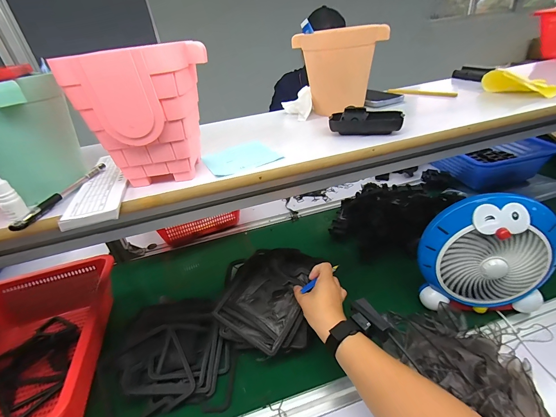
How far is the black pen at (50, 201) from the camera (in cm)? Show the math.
Edge pixels: (11, 230), (105, 164)
True span parallel to the image plane ≈ 15.1 cm
Span in the image = √((105 - 11)² + (230 - 164)²) = 115 px
Focal length ≈ 290 px
Depth = focal length · true span / span in the image = 290 · 15.1 / 115 = 38.1 cm
